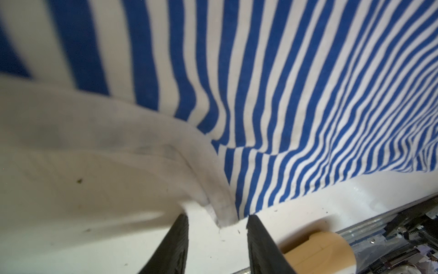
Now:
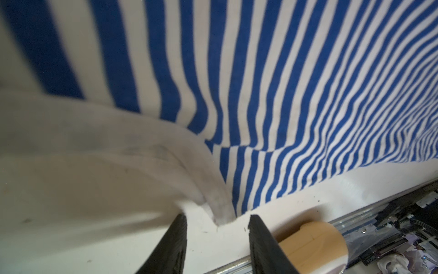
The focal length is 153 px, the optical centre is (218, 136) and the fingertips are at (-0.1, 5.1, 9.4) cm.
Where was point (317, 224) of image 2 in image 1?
[326, 234]
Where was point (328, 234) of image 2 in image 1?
[336, 244]
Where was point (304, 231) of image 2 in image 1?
[313, 240]
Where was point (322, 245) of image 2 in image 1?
[331, 255]
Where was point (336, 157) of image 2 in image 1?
[339, 164]
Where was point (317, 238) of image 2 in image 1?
[326, 247]
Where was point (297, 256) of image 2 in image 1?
[306, 265]
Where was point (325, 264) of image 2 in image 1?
[333, 273]
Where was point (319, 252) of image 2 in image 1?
[327, 262]
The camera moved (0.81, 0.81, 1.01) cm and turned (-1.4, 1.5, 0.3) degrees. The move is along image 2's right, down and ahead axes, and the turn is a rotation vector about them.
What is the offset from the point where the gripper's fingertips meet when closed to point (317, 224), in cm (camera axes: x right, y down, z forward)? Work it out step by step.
In image 1: (326, 234)
Lens distortion: small
Corrected for the turn = (326, 234) rotated by (1.4, -1.5, -0.3) degrees = (319, 227)
Parallax in y = 227 − 224 = 3 px, too small to triangulate
Depth ≈ 16.1 cm
Right of the camera ≈ 10.5 cm
Down from the camera ≈ 8.6 cm
Offset = (right, down, depth) − fingertips = (10.5, 8.6, 16.1) − (-0.1, 5.1, 9.4) = (10.6, 3.5, 6.7) cm
If I closed now, would that point be between the fingertips? no
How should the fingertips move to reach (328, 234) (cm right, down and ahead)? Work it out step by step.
In image 1: (336, 244)
Lens distortion: small
Corrected for the turn = (336, 244) rotated by (1.4, -1.5, -0.3) degrees = (328, 236)
Parallax in y = 236 − 234 = 2 px, too small to triangulate
Depth ≈ 15.1 cm
Right of the camera ≈ 10.9 cm
Down from the camera ≈ 9.1 cm
Offset = (right, down, depth) − fingertips = (10.9, 9.1, 15.1) − (-0.1, 5.1, 9.4) = (11.0, 4.0, 5.7) cm
If I closed now, would that point be between the fingertips? no
